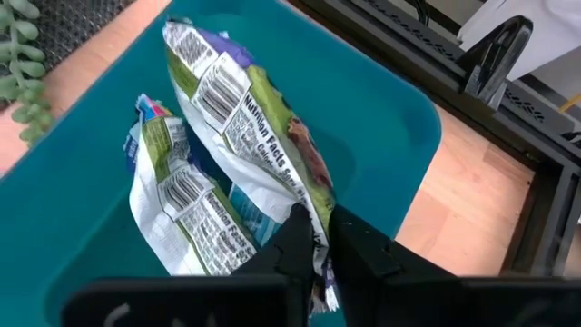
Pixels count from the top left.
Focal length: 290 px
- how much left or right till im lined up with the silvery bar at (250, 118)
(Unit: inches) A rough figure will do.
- 1 in to the left
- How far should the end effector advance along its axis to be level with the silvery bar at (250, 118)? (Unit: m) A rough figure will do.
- 0.01 m
